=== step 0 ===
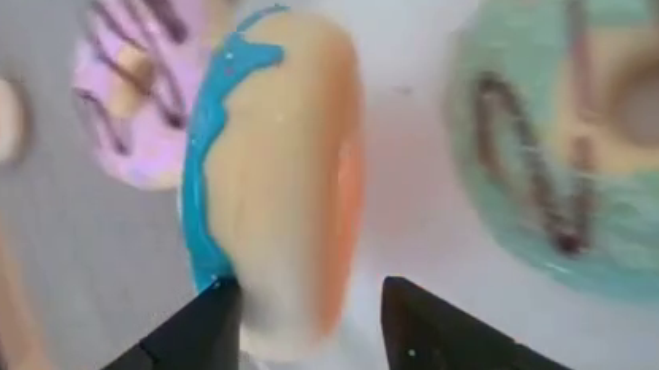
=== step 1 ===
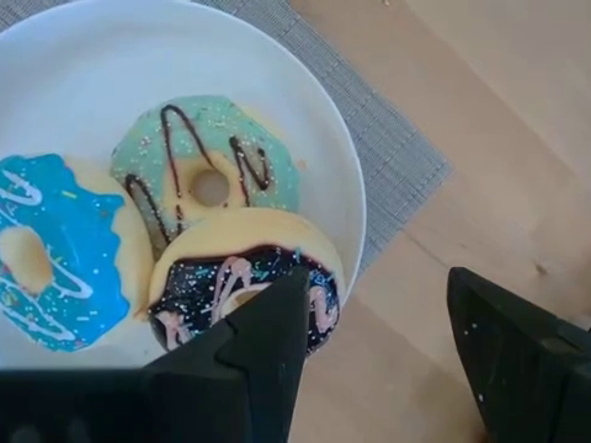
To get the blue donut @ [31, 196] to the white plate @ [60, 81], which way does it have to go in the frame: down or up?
Up
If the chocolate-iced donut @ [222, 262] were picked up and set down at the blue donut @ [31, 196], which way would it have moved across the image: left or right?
Left
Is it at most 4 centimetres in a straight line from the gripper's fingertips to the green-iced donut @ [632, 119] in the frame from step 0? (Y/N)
N
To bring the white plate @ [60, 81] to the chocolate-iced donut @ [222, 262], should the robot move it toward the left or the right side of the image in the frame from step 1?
Right
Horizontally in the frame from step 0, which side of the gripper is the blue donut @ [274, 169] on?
Left
